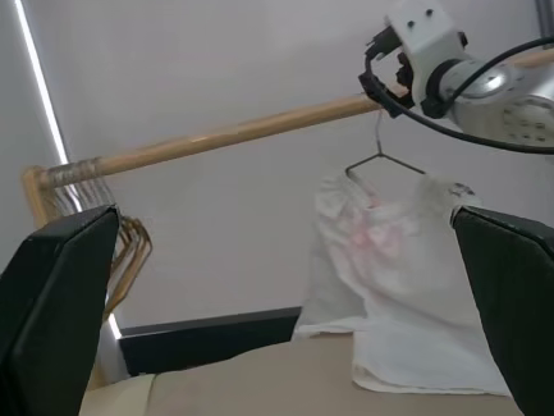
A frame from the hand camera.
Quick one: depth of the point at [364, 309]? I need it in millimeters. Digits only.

736

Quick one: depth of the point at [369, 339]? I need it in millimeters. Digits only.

656

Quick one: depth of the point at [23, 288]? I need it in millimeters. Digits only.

67

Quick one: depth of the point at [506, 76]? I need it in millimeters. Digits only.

383

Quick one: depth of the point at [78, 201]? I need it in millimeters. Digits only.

691

